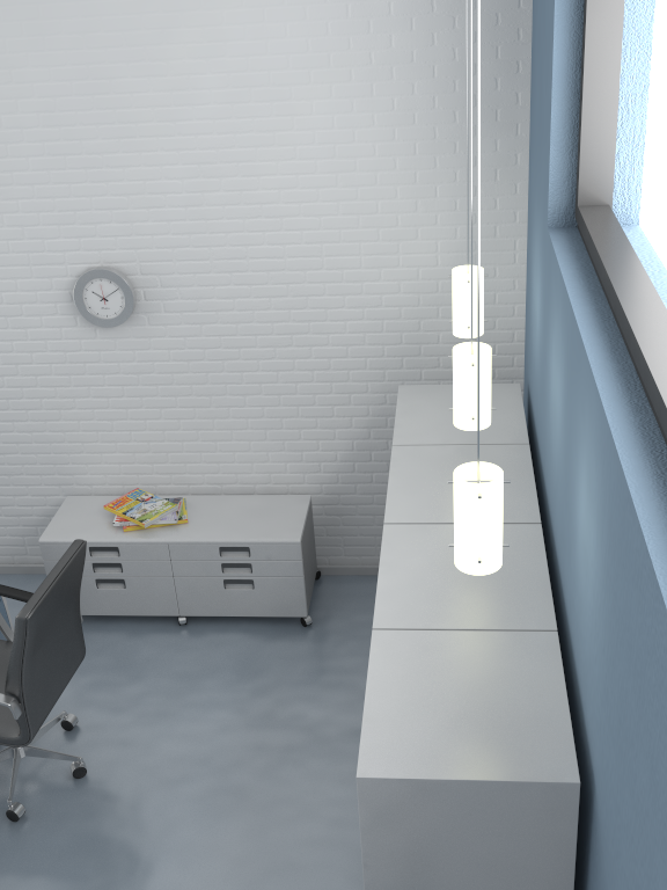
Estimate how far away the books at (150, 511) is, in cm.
488.1
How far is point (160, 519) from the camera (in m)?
4.884
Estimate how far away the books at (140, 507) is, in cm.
488.3
